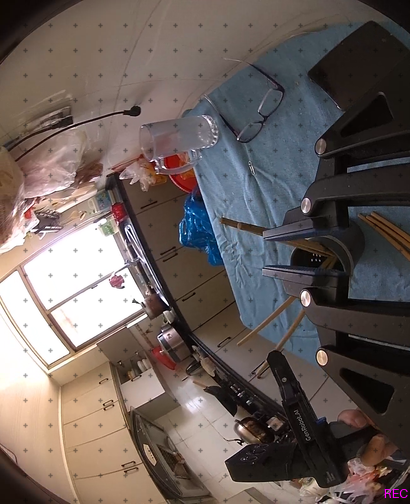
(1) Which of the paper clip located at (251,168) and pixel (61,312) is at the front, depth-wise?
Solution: paper clip located at (251,168)
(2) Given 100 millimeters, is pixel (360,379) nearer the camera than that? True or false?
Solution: True
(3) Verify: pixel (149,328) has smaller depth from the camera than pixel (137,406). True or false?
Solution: False
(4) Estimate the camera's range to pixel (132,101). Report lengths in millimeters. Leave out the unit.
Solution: 376
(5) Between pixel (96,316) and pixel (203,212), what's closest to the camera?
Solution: pixel (203,212)
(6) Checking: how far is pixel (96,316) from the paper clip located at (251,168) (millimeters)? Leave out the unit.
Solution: 2093
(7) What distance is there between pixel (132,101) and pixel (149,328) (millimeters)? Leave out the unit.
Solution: 2058
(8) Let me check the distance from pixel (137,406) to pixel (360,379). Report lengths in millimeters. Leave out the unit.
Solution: 1828
